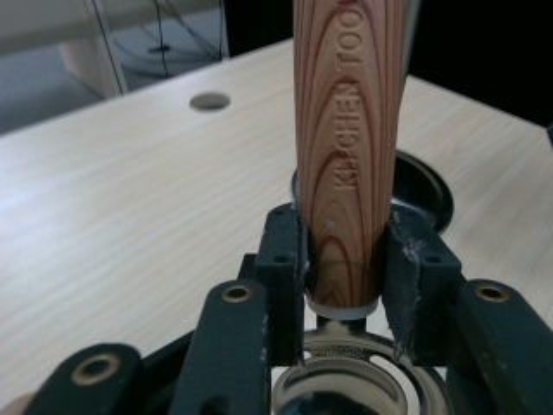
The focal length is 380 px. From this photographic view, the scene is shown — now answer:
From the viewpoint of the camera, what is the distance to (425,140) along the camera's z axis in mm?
401

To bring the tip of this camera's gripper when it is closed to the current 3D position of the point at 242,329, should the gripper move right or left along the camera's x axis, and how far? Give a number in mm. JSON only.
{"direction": "left", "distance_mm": 26}

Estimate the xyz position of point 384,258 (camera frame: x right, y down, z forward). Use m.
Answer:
(0.028, 0.013, 0.094)

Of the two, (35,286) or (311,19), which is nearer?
(311,19)

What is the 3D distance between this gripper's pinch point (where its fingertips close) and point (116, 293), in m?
0.21

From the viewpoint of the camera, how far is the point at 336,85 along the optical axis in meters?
0.08

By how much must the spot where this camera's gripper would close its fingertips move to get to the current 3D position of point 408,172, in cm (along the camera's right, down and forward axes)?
(10.4, -4.1, 23.0)

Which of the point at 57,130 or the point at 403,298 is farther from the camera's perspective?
the point at 57,130

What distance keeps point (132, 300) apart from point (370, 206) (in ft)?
0.72

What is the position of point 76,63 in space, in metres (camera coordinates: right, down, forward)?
(-1.005, -0.733, 1.993)

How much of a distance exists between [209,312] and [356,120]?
0.05 m

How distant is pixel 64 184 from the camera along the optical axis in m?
0.35

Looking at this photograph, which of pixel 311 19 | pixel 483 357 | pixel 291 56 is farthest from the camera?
pixel 291 56

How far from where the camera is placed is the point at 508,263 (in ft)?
0.92

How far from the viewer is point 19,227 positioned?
312mm

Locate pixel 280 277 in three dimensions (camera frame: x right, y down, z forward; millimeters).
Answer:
(1, 14, 76)

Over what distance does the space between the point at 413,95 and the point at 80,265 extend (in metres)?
0.42

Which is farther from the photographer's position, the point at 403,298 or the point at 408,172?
the point at 408,172

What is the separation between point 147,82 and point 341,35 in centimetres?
210.2

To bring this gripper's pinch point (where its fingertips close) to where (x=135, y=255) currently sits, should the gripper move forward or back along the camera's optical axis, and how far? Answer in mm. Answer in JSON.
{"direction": "forward", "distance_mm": 179}

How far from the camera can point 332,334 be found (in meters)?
0.09

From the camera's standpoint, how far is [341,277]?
93mm

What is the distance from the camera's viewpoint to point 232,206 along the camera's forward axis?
12.94 inches

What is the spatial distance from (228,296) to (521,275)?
285 millimetres

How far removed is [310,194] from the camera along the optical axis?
0.09 metres

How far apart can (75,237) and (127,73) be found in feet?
6.50

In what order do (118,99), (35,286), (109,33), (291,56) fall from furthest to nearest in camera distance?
(109,33) → (291,56) → (118,99) → (35,286)
